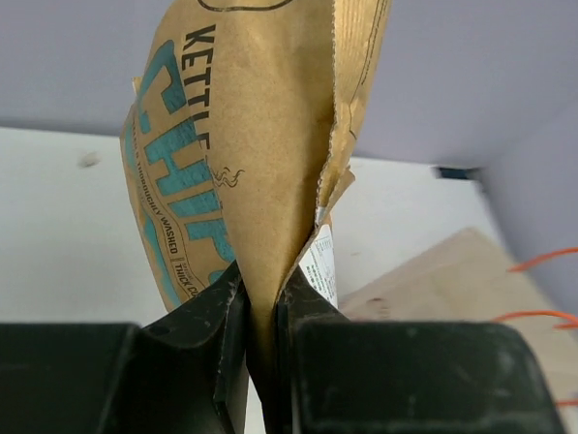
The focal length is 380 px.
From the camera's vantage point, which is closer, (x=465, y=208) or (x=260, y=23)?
(x=260, y=23)

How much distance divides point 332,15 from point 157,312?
1.624 ft

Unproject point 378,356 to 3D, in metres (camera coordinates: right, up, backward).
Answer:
(0.008, -0.012, -0.033)

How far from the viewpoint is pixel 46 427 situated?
29 mm

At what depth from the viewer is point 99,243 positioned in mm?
531

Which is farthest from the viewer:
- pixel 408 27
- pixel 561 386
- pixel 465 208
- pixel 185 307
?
pixel 465 208

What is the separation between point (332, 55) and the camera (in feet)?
0.338

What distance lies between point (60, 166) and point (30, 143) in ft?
0.186

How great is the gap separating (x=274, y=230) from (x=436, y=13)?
0.554m

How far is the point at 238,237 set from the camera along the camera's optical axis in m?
0.107

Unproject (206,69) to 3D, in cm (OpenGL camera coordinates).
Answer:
(-2.4, 4.3, -11.1)

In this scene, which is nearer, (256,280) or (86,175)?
(256,280)

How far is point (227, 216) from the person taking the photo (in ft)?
0.356

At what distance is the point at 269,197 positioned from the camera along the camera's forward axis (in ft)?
0.342

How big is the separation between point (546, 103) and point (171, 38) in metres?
0.846

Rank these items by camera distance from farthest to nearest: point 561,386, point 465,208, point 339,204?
1. point 465,208
2. point 339,204
3. point 561,386

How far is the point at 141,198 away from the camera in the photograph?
169 mm

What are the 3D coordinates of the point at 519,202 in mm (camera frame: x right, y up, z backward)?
(535, 32, -885)

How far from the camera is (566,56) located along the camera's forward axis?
64.7 cm

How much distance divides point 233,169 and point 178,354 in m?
0.069

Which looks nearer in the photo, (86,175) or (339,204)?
(86,175)

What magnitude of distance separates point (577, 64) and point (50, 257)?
89.6cm

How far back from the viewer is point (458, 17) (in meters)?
0.542
